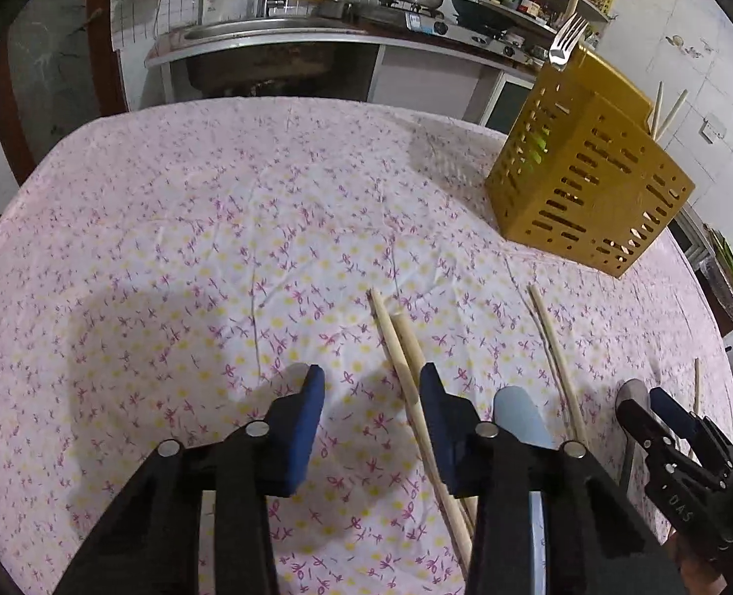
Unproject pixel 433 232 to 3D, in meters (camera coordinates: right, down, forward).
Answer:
(0.043, -0.042, 0.188)

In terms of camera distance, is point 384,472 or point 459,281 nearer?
point 384,472

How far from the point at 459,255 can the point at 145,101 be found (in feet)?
4.307

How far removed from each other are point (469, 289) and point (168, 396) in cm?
16.6

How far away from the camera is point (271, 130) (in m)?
0.225

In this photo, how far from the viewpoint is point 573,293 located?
0.622 feet

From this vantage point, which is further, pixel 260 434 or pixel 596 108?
pixel 596 108

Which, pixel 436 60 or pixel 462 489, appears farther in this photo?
pixel 436 60

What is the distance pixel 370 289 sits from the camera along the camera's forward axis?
0.511 feet

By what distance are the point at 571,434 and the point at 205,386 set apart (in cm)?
19.2

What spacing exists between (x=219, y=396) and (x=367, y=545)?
0.088 meters

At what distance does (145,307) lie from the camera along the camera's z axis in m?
0.124

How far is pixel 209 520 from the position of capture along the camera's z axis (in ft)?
0.273

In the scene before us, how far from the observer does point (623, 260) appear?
0.669 ft

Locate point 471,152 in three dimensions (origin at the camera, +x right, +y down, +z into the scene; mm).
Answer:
(104, -145, 266)

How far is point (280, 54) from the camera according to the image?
0.579 meters

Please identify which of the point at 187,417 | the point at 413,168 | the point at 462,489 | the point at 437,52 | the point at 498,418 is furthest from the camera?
the point at 437,52

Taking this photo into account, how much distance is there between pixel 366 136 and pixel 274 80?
0.666m

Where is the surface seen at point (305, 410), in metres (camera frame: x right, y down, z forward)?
(-0.019, 0.036, 0.090)

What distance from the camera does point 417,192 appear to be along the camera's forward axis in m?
0.208

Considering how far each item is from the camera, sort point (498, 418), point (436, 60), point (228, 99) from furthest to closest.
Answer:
1. point (436, 60)
2. point (228, 99)
3. point (498, 418)

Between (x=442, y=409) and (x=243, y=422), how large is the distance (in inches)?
3.10

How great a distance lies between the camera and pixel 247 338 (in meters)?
0.129
